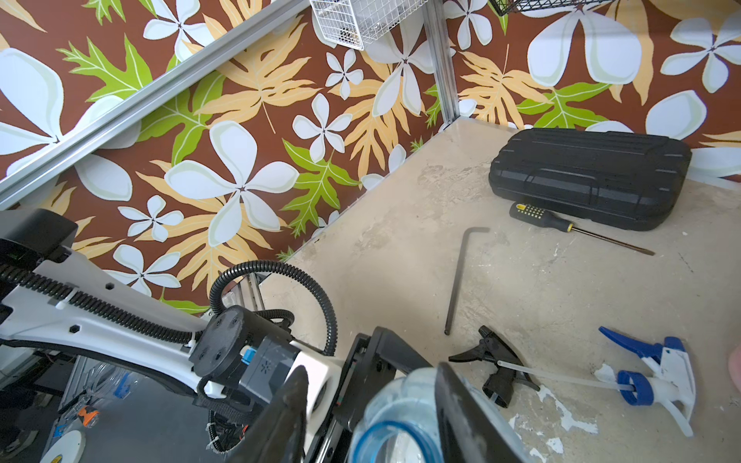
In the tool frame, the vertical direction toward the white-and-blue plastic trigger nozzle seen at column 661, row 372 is down.
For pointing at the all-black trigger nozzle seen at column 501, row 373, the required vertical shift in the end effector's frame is down.
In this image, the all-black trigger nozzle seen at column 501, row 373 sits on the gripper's right.
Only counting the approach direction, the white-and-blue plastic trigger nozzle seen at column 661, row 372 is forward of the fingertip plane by 12.7 cm.
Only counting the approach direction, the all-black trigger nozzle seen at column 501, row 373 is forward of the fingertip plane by 16.1 cm.
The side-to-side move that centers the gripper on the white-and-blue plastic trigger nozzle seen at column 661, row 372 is 31.5 cm to the right.
